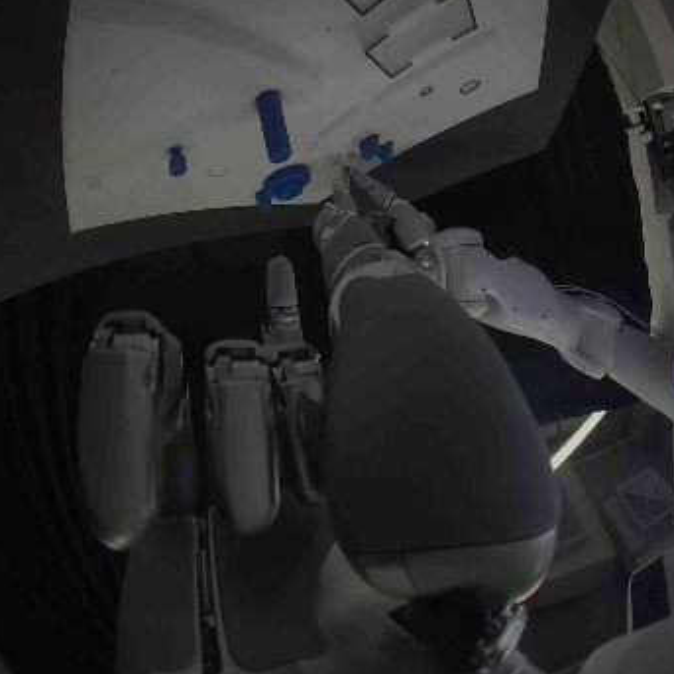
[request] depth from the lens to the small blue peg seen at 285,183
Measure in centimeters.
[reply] 29.3 centimeters
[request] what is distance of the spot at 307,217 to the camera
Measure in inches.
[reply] 21.7 inches
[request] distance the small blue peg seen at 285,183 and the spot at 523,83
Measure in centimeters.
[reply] 30.4 centimeters
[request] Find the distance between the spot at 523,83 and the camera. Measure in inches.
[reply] 7.9 inches
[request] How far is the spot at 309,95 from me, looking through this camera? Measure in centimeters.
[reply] 15.5 centimeters
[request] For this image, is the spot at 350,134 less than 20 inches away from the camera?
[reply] Yes
